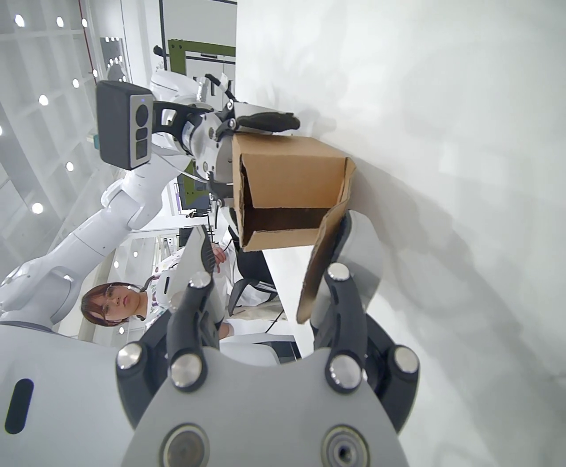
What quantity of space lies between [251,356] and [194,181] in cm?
81.1

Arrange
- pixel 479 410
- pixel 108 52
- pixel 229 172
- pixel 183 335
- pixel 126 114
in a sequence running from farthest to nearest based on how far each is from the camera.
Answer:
pixel 108 52 > pixel 229 172 > pixel 126 114 > pixel 479 410 > pixel 183 335

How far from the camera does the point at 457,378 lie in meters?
0.101

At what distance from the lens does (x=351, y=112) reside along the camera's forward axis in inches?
6.32

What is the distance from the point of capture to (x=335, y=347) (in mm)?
63

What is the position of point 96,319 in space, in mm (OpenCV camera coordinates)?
(-705, 382, 751)

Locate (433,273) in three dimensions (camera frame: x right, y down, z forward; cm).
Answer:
(8.5, 3.0, 11.2)

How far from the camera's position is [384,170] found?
13.7cm

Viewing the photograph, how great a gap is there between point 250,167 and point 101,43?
724.7 centimetres

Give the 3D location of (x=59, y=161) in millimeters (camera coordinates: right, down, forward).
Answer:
(-4581, -1206, 4002)

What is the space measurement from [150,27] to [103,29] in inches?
50.50

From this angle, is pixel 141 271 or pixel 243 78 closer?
pixel 243 78

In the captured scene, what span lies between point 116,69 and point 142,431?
7252 millimetres

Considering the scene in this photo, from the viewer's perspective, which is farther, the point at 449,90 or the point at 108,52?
the point at 108,52

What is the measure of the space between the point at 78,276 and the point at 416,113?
66.0cm

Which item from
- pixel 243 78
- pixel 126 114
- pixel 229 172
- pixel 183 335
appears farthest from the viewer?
pixel 243 78

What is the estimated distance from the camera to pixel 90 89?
190.34 inches

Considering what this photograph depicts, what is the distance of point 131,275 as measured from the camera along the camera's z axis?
4.656 m

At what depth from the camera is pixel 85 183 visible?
4.712 meters

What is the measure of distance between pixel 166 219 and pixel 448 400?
5.657m

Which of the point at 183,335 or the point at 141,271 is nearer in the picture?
the point at 183,335

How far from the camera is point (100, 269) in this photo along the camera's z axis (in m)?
4.126

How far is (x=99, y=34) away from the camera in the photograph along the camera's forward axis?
4.336m
